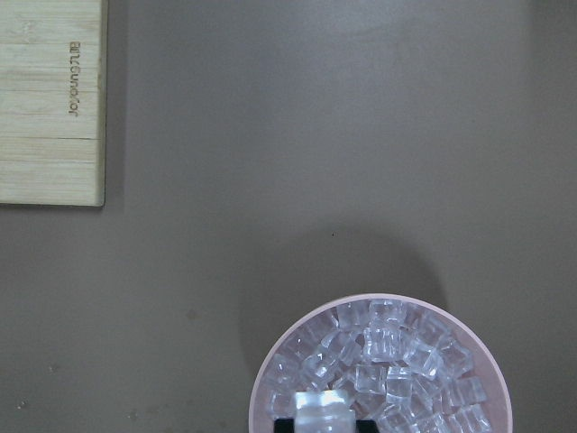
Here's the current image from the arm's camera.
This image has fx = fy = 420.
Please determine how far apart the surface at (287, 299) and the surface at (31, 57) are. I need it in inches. 13.4 in
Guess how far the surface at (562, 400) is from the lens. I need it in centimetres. 40.3 cm
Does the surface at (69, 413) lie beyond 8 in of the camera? yes
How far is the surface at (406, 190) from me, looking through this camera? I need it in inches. 15.9 in
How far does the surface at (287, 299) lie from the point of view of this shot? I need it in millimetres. 412 mm
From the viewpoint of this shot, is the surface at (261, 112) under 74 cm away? yes
